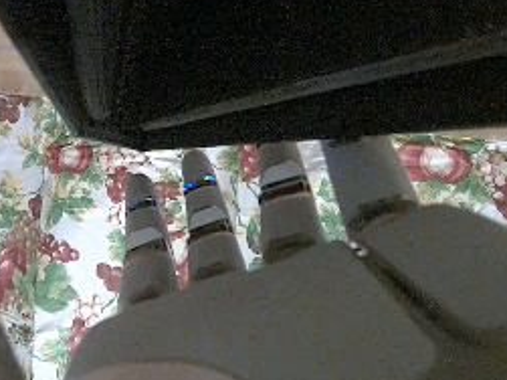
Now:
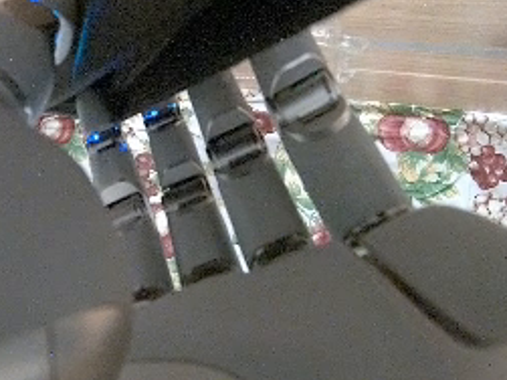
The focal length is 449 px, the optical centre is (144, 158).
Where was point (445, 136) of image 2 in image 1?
[467, 165]
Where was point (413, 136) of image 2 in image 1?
[433, 165]
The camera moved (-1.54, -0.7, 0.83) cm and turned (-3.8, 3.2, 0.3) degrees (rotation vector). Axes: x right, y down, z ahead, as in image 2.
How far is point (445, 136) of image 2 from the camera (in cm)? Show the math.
In image 1: (467, 165)
Lens distortion: small
With the camera's turn undone = (467, 165) rotated by (3.8, -3.2, -0.3) degrees = (431, 134)
Parallax in x = 431 − 445 = -14 px
Pixels from centre = 431 − 144 = 287 px
Depth = (focal length × move right − pixels from centre × move ahead) / parallax = (449 × (-1.54) − 287 × 0.83) / (-14) = (-691.46 − 238.21) / (-14) = -929.67 / (-14) = 66.4 cm
